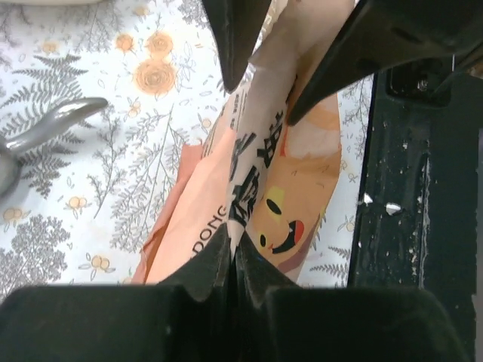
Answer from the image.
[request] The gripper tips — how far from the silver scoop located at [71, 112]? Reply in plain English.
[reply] The distance separating the silver scoop located at [71, 112] from the fingertips is 7.9 in.
